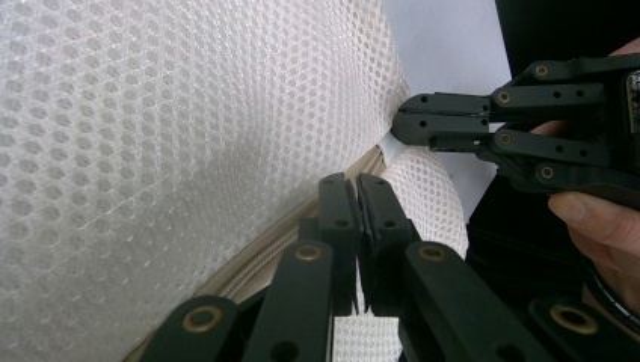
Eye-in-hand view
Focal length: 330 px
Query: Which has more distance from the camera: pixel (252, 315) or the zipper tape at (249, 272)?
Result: Farther: the zipper tape at (249, 272)
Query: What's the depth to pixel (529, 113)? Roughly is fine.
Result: Somewhere near 15 cm.
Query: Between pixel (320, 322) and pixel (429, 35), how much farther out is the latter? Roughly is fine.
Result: Pixel (429, 35) is 15 cm farther back.
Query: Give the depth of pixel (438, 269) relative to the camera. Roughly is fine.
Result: I'd estimate 6 cm.
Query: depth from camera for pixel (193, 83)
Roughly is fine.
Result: Maybe 10 cm.
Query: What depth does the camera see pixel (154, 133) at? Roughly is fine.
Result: The depth is 9 cm.
